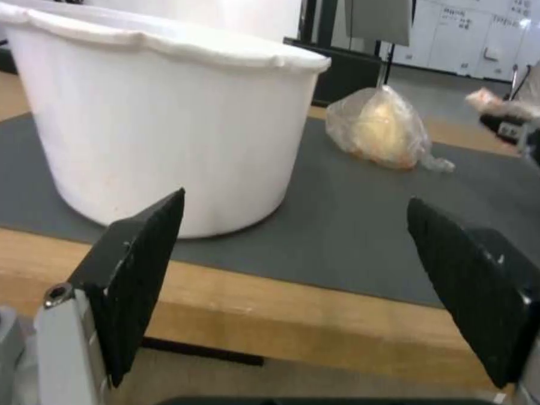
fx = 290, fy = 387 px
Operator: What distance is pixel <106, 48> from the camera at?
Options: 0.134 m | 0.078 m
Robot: 0.134 m
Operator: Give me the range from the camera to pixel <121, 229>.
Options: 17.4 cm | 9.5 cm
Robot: 9.5 cm
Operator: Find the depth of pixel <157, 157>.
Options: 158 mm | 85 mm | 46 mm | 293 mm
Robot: 158 mm
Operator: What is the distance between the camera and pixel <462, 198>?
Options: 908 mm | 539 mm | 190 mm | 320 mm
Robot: 320 mm
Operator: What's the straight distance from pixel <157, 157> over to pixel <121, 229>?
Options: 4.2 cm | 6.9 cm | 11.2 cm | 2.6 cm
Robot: 6.9 cm
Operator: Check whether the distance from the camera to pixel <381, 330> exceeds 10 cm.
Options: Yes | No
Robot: Yes
